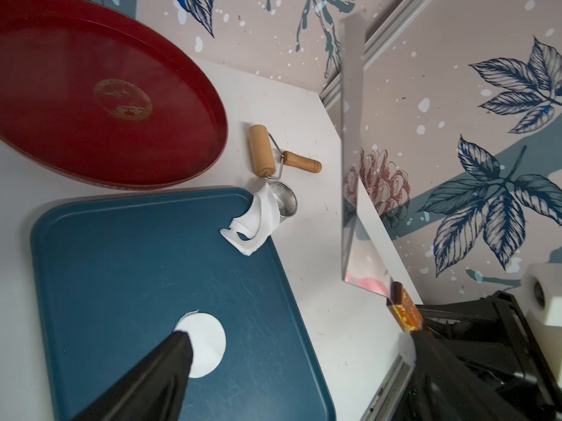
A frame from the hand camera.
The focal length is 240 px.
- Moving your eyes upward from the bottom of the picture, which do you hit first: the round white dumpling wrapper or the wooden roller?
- the round white dumpling wrapper
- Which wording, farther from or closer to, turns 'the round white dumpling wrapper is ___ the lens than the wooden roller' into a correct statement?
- closer to
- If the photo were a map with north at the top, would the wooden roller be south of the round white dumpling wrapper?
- no
